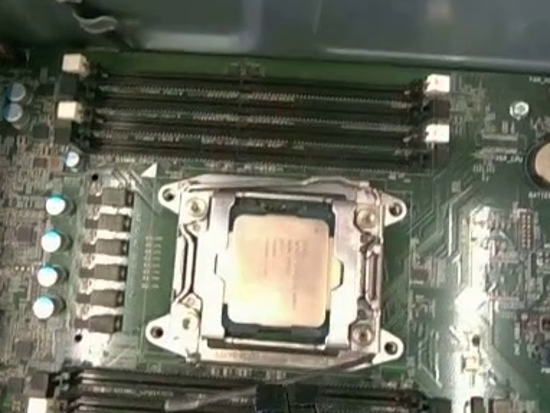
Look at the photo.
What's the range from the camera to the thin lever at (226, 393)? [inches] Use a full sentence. In camera coordinates, the thin lever at (226, 393) has a depth of 8.9 inches.
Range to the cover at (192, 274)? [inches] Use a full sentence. The distance between the lens and the cover at (192, 274) is 9.0 inches.
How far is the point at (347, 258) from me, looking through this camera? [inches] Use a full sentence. The point at (347, 258) has a depth from the camera of 9.1 inches.
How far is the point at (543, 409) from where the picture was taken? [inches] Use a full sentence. Measured from the camera, the point at (543, 409) is 9.1 inches away.
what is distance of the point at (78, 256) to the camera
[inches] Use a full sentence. The distance from the camera to the point at (78, 256) comes out to 9.2 inches.
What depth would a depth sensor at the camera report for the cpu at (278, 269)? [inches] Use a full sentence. The cpu at (278, 269) lies at roughly 8.9 inches from the camera.
